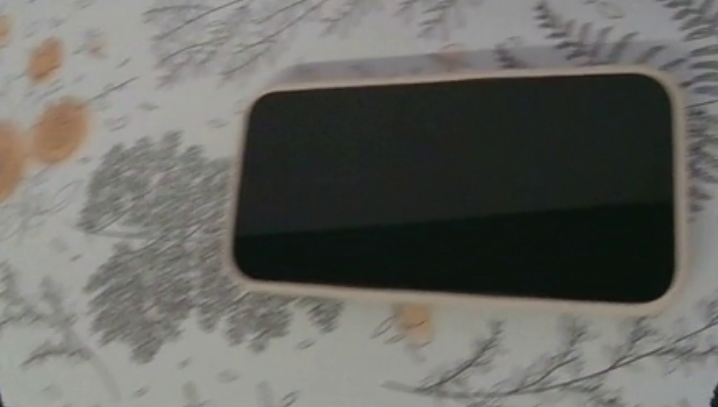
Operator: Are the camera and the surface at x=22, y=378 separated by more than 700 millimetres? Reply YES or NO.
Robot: NO
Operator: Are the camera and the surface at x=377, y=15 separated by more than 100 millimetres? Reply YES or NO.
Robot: YES
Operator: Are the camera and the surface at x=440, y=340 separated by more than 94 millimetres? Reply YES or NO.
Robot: YES
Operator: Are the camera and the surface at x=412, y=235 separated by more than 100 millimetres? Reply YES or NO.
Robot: YES
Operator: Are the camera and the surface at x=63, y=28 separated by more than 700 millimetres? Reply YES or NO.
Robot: NO
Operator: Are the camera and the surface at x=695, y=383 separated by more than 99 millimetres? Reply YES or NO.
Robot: YES
